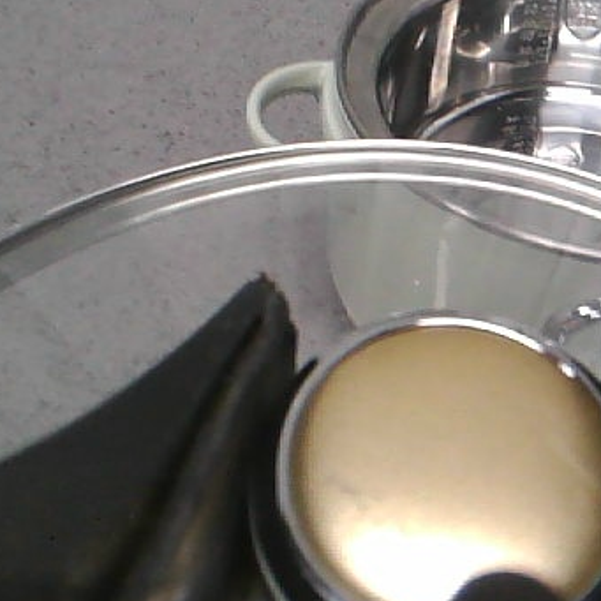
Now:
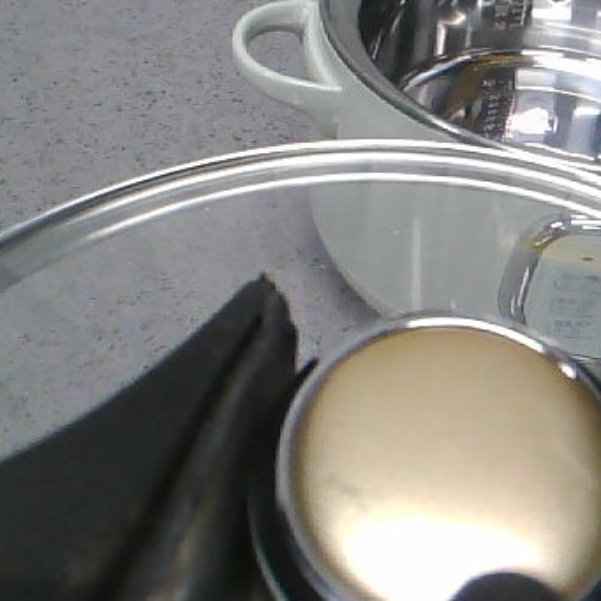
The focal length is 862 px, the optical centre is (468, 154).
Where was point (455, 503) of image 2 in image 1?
moved
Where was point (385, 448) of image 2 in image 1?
moved
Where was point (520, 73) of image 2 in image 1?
[545, 111]
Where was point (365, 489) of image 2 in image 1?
moved
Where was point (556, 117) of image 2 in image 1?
[582, 156]
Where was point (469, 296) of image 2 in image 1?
hidden
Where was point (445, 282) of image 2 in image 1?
hidden
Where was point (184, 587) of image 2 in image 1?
on the gripper
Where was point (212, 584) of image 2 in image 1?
on the gripper
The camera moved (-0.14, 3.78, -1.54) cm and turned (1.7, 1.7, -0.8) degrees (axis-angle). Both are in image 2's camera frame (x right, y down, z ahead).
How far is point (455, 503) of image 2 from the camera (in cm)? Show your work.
Same point in image 1: it moved, so can't triangulate
Estimated depth: about 8.9 cm
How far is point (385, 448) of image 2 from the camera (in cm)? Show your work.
Same point in image 1: it moved, so can't triangulate
Estimated depth: about 9.3 cm
